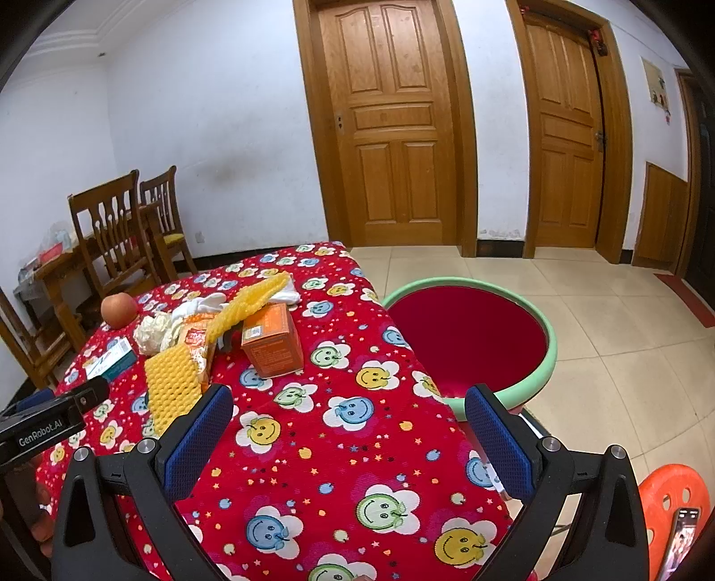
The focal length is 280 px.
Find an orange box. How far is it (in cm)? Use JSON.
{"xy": [273, 347], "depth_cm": 22.9}
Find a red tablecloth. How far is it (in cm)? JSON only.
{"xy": [340, 452], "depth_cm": 17.3}
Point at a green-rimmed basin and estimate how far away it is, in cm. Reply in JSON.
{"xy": [552, 353], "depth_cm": 23.4}
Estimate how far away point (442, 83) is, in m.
1.263
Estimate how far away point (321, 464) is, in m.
0.166
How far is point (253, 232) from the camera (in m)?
1.888
